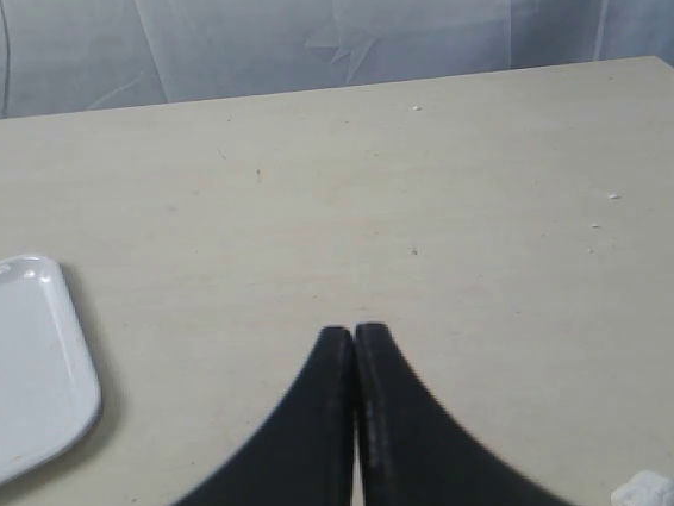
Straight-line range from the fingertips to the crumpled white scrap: twenty centimetres.
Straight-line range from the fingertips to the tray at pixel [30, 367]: thirty-one centimetres.
